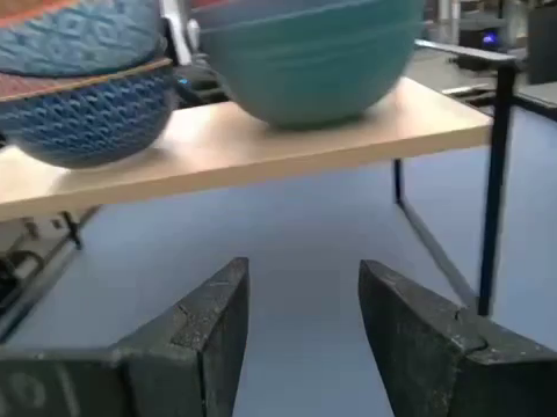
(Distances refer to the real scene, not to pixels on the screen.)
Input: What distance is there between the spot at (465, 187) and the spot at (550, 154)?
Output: approx. 14.5 cm
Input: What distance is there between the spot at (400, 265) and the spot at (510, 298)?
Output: approx. 9.6 cm
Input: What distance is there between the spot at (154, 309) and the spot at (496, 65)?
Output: approx. 34.1 cm
